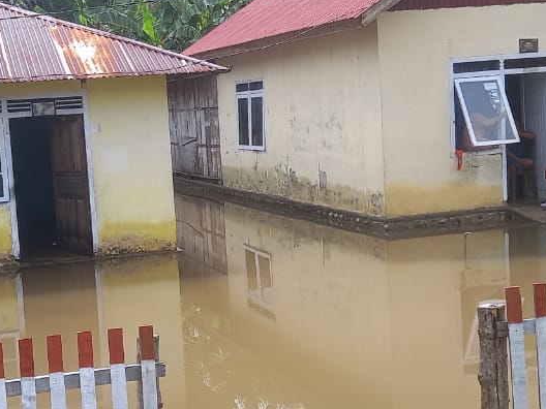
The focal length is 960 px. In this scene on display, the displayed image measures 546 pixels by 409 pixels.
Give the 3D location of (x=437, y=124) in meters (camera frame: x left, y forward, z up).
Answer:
(-2.25, 13.57, 1.10)

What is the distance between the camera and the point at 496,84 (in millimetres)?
13752

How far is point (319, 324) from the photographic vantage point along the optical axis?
28.0 feet

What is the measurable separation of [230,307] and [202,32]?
48.5 feet

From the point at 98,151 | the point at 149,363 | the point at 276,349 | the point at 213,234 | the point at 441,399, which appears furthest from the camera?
the point at 213,234

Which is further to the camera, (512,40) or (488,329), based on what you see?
(512,40)

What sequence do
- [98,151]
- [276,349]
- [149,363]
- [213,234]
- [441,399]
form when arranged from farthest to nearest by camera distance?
[213,234] → [98,151] → [276,349] → [441,399] → [149,363]

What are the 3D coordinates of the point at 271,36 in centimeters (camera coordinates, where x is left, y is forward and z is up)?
(4, 1509, 263)

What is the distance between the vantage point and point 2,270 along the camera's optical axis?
11738 millimetres

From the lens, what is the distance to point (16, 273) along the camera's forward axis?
1158cm

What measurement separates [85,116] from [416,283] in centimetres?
467

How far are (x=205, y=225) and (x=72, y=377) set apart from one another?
12.3 metres

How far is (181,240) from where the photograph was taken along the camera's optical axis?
14.2 metres

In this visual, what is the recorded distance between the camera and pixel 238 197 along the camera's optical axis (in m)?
18.7

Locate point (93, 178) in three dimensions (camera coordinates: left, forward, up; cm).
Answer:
(228, 1199, 34)

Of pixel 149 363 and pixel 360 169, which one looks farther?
pixel 360 169

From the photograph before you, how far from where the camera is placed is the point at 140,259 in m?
12.2

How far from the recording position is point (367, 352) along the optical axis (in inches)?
296

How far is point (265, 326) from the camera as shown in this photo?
8.61 m

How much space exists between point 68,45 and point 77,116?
0.92 meters

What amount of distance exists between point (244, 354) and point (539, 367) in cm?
424

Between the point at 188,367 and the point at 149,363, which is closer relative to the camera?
the point at 149,363

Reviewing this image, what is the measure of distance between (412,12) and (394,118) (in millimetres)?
1442
